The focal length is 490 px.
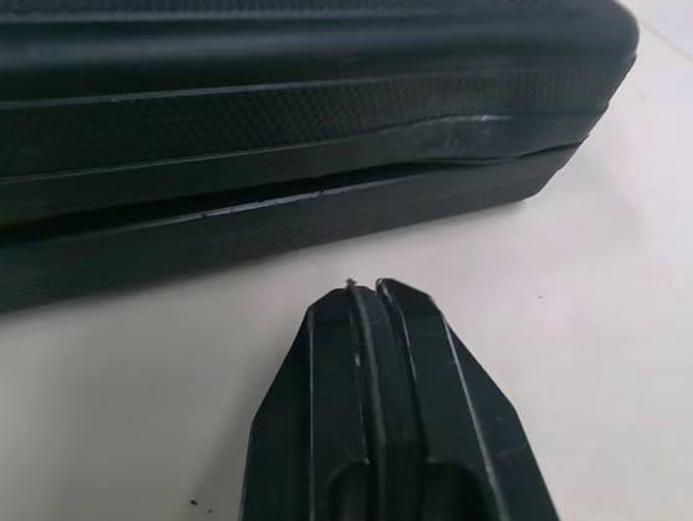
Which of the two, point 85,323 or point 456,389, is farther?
point 85,323

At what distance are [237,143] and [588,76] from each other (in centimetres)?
9.2

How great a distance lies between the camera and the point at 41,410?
0.339ft

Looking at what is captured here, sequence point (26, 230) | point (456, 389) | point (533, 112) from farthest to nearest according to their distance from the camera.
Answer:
point (533, 112) > point (26, 230) > point (456, 389)

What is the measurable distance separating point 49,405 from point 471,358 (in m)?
0.088

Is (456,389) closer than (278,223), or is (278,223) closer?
(456,389)

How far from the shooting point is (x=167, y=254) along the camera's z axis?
0.107m

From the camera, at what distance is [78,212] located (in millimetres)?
88

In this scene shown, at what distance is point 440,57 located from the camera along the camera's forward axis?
3.73 inches

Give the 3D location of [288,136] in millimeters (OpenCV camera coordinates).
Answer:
(-11, -23, 91)

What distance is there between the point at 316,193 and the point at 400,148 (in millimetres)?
21

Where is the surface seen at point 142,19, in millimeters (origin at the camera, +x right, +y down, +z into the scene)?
(-31, -36, 73)

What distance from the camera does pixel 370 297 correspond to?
0.081 meters

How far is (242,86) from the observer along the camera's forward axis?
0.260 ft

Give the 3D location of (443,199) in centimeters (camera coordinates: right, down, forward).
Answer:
(2.7, -1.7, 13.9)

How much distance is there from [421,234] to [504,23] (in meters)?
0.063

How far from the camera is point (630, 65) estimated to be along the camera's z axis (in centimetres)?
13.0

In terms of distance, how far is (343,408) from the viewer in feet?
0.203

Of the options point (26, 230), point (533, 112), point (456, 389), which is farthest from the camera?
point (533, 112)

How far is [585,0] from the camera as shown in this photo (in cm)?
12.1

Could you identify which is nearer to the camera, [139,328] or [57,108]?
[57,108]

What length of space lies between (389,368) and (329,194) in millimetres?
54
